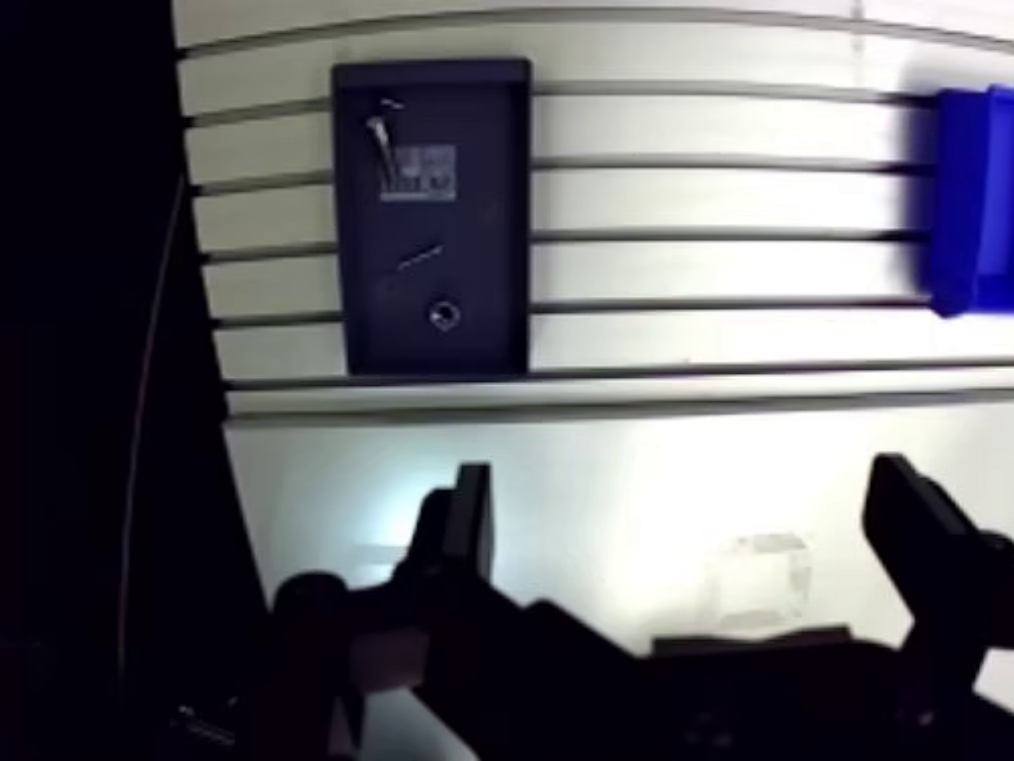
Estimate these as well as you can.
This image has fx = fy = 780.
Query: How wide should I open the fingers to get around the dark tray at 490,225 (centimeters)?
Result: 12.7 centimeters
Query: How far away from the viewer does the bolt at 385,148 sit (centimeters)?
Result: 47.7 centimeters
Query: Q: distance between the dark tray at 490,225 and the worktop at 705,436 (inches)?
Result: 8.5 inches
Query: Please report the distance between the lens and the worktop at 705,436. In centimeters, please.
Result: 56.2 centimeters
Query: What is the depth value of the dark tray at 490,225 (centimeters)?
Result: 50.6 centimeters
